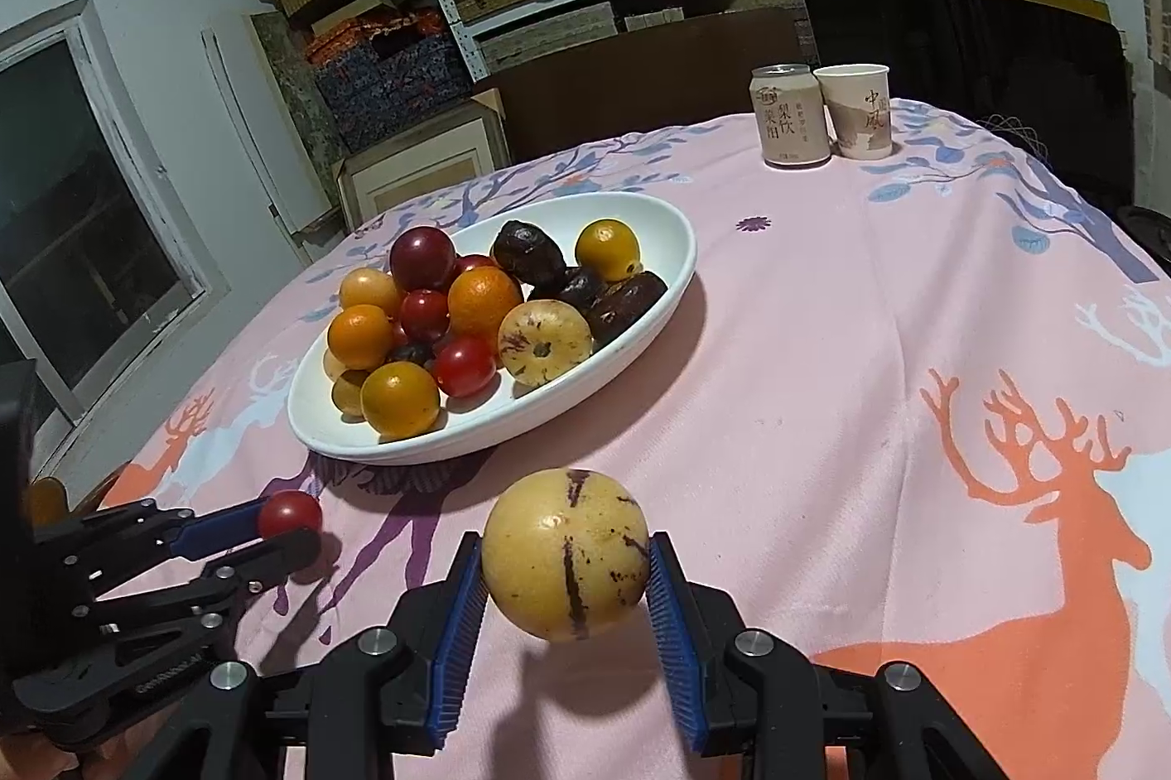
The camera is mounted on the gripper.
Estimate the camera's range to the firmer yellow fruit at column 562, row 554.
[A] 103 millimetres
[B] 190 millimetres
A
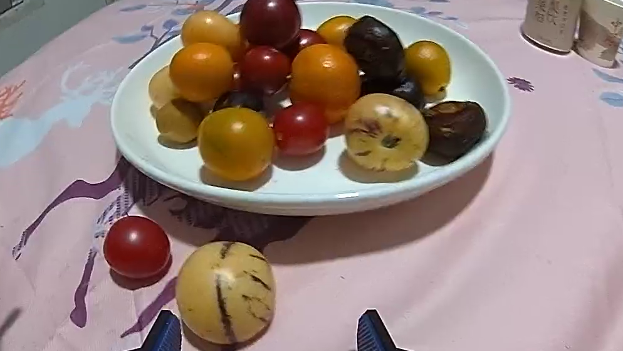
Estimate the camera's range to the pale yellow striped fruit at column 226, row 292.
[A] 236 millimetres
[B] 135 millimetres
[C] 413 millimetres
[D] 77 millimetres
B
